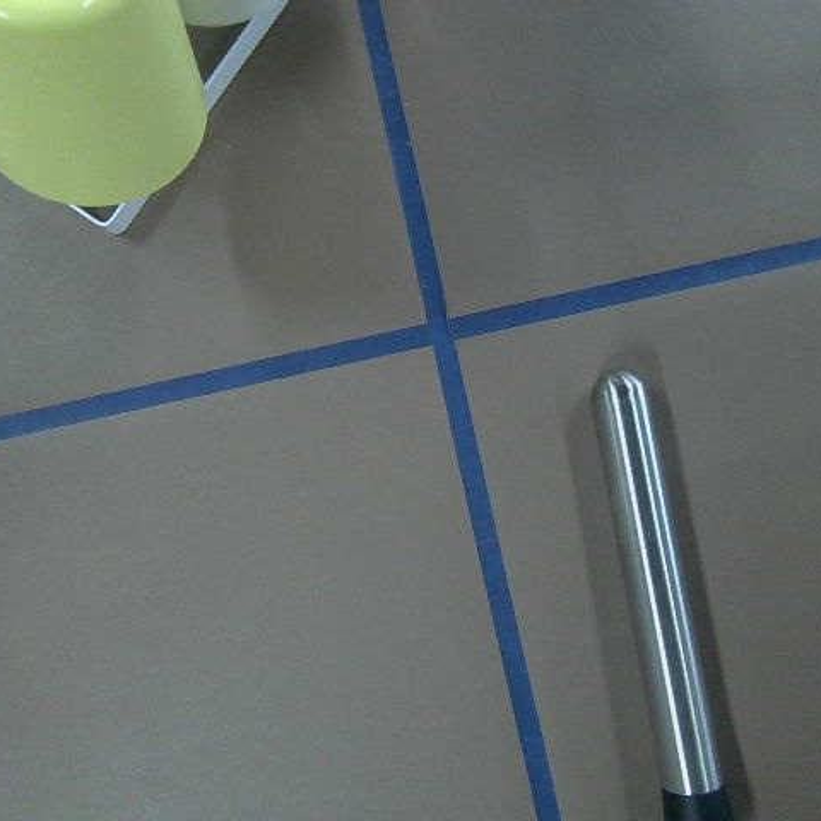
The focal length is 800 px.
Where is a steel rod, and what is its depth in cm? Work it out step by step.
Pixel: (661, 599)
Edge pixels: (629, 603), (686, 592)
Apparent span = √((686 - 629)² + (603 - 592)²) = 58 px
Physical span ≈ 2.4 cm
Depth = focal length × physical span / apparent span = 800 × 2.4 / 58 = 33.1 cm
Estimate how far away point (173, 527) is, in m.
0.345
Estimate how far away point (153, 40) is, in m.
0.224
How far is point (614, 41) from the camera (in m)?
0.351
